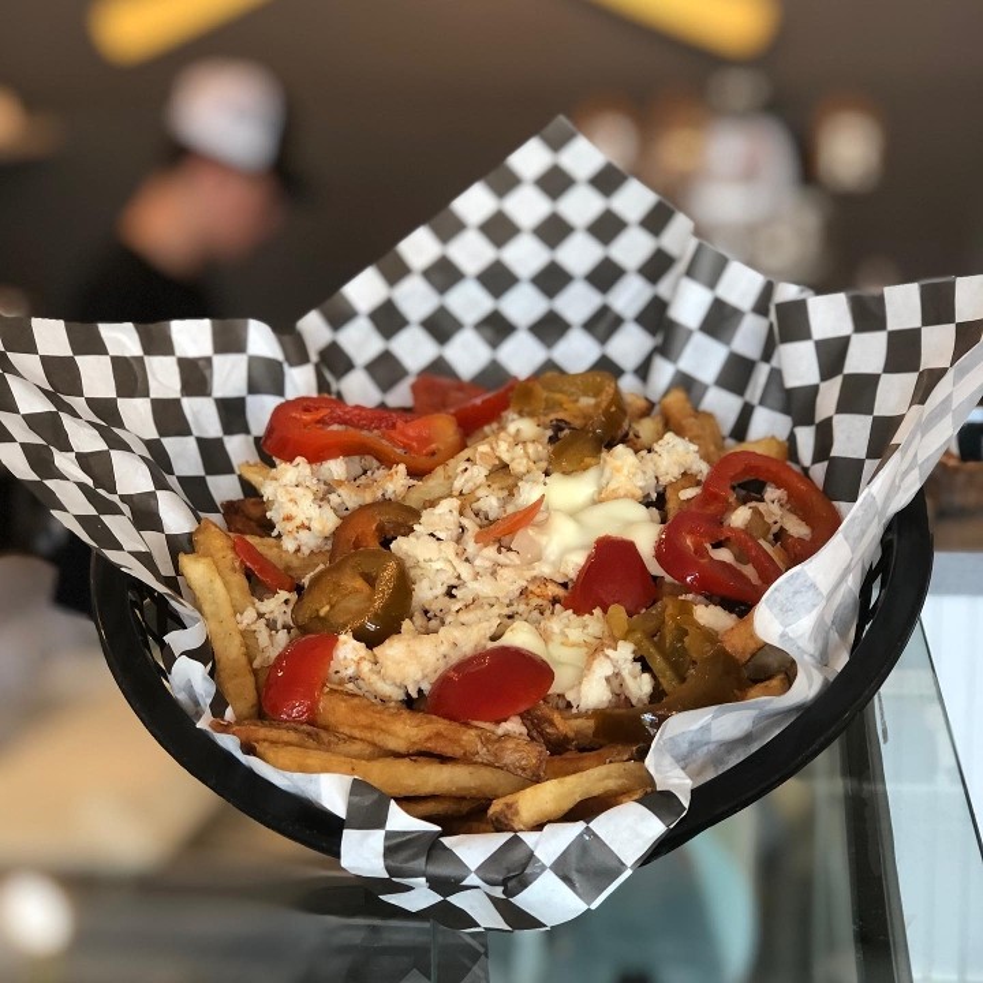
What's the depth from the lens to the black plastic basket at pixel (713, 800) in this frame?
480 millimetres

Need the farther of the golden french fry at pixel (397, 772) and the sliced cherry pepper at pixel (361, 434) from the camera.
The sliced cherry pepper

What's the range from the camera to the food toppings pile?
552 millimetres

